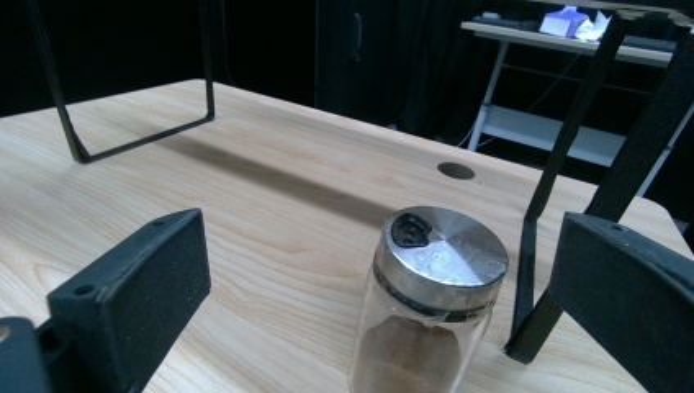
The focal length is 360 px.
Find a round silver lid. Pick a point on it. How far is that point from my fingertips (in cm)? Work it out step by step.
Where the fingertips would meet: at (374, 217), depth ~ 11.2 cm
Round silver lid: at (442, 257), depth ~ 14.3 cm
Ahead = object depth - fingertip depth = 14.3 - 11.2 = 3.1 cm
Right of the fingertips ~ 3.0 cm
Down from the fingertips ~ 1.8 cm
Distance = sqrt(ahead**2 + right**2 + down**2) = sqrt(3.1**2 + 3.0**2 + 1.8**2) = 4.7 cm
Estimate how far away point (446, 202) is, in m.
0.40
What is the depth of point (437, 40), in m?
1.96
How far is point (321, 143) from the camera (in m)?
0.50
